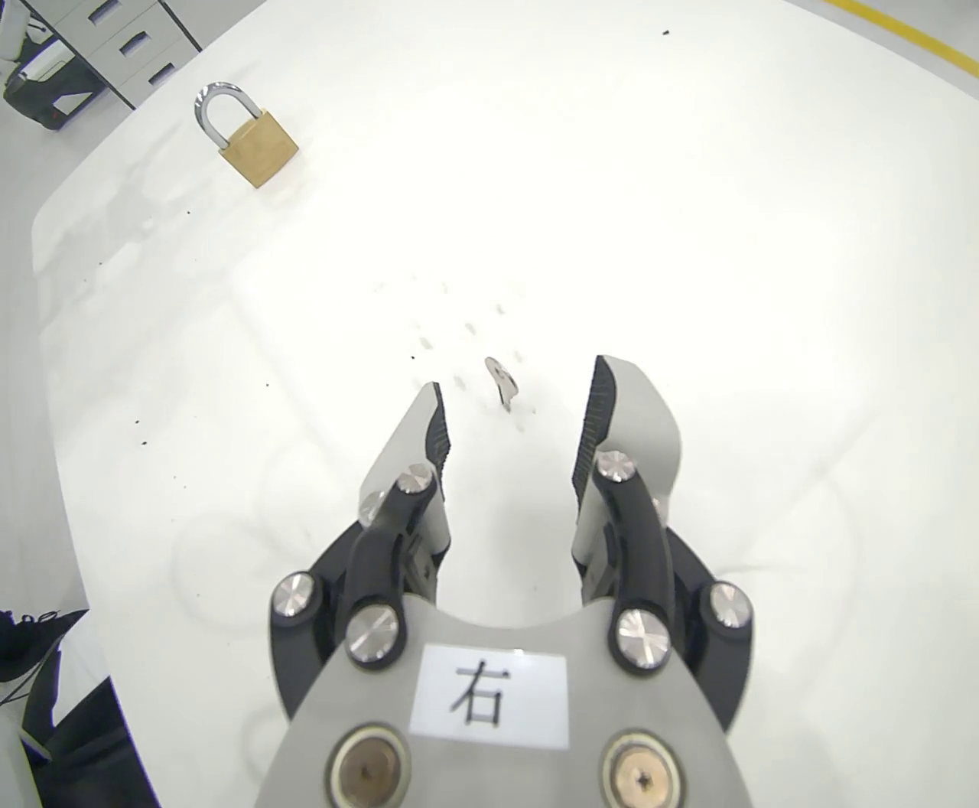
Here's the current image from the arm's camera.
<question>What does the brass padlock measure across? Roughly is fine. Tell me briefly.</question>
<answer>Around 42 mm across.</answer>
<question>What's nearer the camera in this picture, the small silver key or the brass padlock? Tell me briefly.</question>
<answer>That's the small silver key.</answer>
